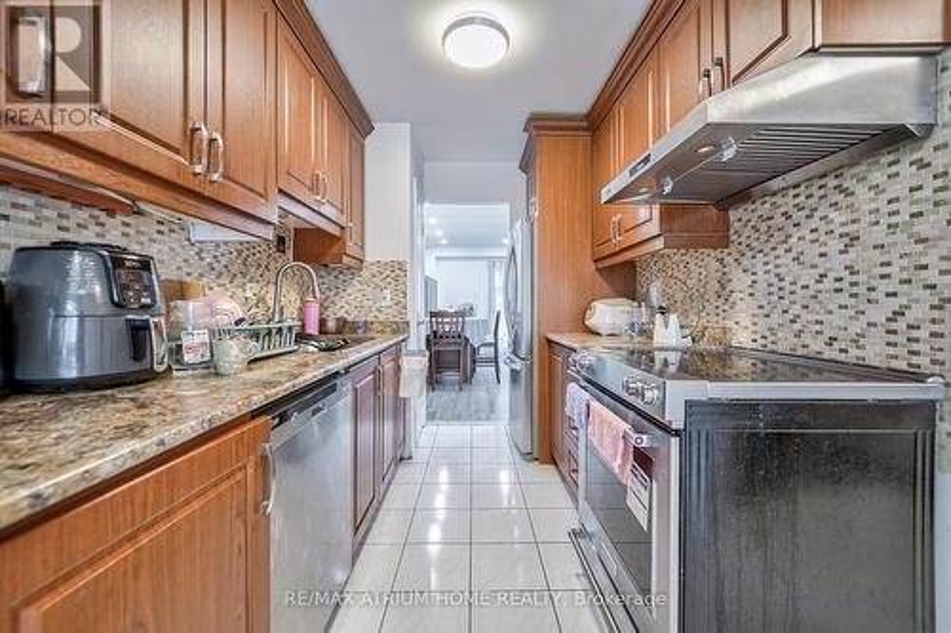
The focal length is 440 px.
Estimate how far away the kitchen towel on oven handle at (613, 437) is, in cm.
134.1
